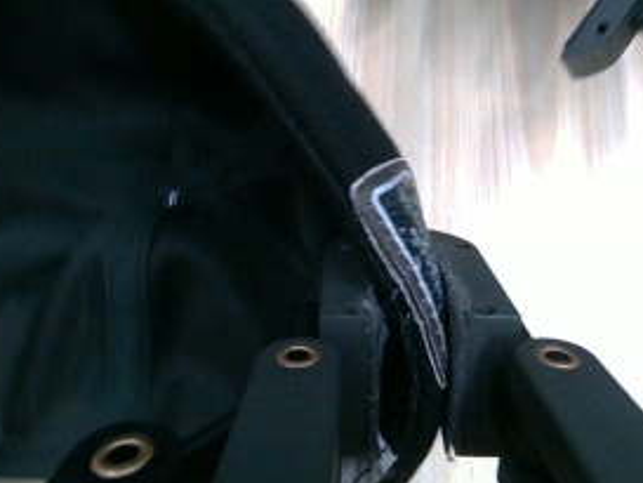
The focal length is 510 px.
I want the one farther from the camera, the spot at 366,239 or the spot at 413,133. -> spot at 413,133
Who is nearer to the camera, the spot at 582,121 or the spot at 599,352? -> spot at 599,352
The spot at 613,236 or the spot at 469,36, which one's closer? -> spot at 613,236
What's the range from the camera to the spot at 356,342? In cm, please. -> 7.8
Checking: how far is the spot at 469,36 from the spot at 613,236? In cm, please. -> 9.9
